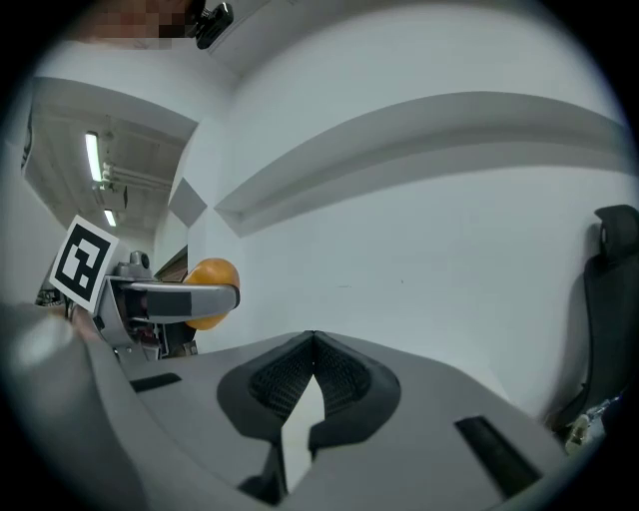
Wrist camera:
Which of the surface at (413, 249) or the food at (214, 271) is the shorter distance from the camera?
food at (214, 271)

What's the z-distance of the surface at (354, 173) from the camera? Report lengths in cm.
45.8

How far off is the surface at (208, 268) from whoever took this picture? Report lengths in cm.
12.9

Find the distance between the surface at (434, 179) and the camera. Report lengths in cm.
33.7

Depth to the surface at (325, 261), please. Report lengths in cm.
50.2

